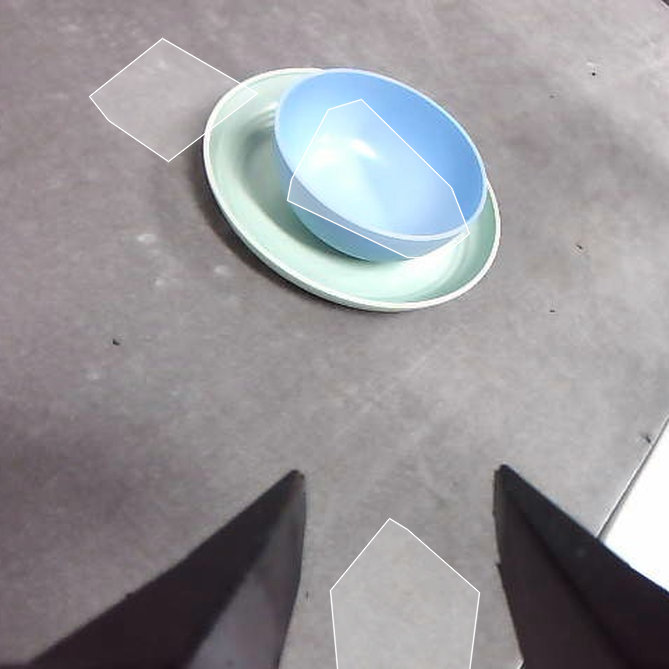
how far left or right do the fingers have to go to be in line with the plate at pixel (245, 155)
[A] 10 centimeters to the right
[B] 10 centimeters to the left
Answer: B
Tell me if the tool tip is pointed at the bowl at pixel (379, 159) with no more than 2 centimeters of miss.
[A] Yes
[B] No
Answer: B
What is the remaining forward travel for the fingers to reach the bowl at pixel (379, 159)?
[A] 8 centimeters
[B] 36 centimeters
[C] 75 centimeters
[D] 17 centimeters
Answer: B
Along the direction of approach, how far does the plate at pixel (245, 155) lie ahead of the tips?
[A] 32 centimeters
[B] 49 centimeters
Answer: A
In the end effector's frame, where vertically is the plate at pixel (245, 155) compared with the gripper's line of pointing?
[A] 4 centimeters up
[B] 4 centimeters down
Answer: A
